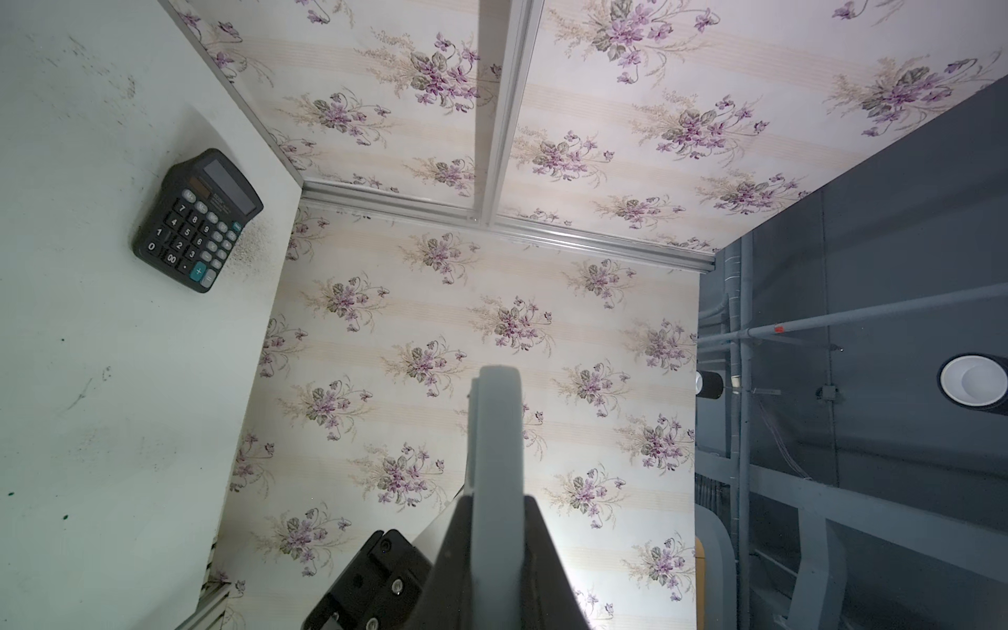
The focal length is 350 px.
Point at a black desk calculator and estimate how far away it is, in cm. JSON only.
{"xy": [208, 202], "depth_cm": 44.1}
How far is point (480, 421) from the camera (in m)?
0.081
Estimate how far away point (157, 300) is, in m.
0.416
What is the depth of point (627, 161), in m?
0.606
